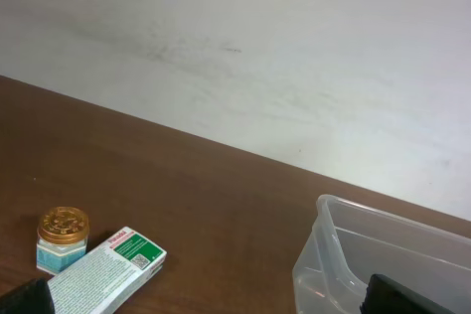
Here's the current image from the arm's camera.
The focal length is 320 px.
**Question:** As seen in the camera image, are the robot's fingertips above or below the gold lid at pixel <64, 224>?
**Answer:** The robot's fingertips appear below the gold lid at pixel <64, 224> in the camera image.

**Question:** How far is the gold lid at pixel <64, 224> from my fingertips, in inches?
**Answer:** 8.2 in from the fingertips.

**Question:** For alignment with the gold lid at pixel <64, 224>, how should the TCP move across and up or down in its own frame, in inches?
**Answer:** Move the gripper 4.8 in left and 3.1 in down.

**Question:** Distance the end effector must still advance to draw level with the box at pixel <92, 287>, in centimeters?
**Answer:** It's 11.5 cm.

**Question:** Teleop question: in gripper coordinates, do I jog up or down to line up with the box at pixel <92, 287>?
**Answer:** In the end effector's frame, pointing straight at the box at pixel <92, 287> requires the gripper to move down.

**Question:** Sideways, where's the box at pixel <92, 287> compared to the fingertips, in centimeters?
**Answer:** Roughly 9.1 cm left.

